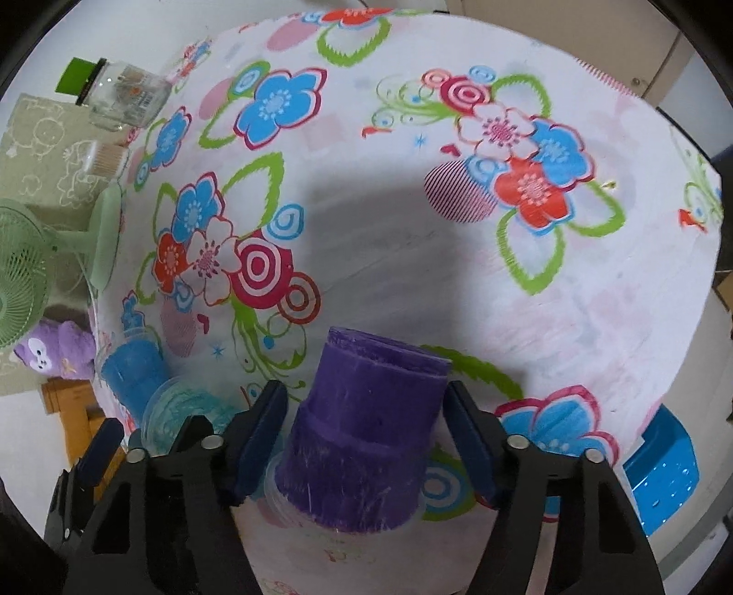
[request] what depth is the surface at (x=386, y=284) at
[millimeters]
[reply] 141 mm
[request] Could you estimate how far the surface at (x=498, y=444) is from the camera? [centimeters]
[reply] 7.4 cm
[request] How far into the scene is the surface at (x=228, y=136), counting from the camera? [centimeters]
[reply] 18.0 cm
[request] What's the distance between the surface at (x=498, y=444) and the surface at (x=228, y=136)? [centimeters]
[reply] 26.4 cm
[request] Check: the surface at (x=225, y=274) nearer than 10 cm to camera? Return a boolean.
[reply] false
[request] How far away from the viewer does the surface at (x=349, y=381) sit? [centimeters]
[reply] 9.2 cm
